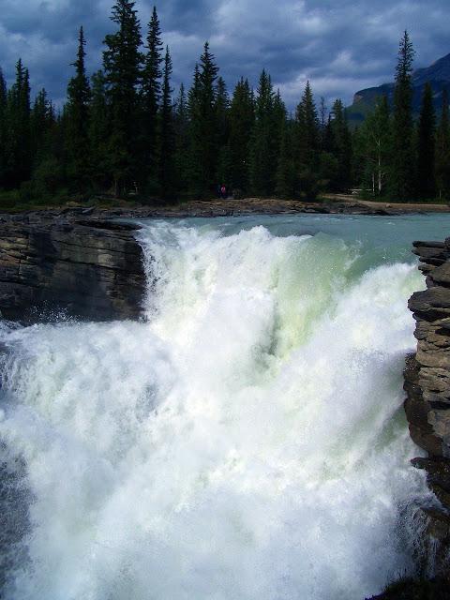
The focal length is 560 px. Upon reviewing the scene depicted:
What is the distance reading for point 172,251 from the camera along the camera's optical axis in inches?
598

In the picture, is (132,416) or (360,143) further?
(360,143)

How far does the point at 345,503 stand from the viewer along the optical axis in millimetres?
7961

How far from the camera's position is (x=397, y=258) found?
11.4m

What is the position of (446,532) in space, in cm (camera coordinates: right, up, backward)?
(283, -297, -709)

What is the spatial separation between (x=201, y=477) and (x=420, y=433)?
11.9 feet

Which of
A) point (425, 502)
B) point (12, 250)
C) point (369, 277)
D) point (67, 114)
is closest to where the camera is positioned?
point (425, 502)

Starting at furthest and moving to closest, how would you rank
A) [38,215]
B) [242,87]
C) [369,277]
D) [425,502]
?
[242,87]
[38,215]
[369,277]
[425,502]

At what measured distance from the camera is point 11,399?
11.6 m

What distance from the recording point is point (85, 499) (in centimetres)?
922

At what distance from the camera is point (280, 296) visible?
1216 centimetres

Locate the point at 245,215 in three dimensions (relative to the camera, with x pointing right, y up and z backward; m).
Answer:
(1.07, 4.51, -29.61)

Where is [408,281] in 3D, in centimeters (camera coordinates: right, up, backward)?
(332, 33, -1009)

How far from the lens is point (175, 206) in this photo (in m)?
39.6

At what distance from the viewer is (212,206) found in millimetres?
36969

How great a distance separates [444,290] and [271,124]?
159ft

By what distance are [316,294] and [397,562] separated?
540cm

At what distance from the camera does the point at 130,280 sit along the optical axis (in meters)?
15.2

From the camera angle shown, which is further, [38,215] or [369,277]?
[38,215]

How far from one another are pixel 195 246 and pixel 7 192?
34445 millimetres

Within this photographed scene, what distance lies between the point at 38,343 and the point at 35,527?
538cm

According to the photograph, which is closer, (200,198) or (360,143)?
(200,198)

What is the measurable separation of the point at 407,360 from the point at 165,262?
8.10 m
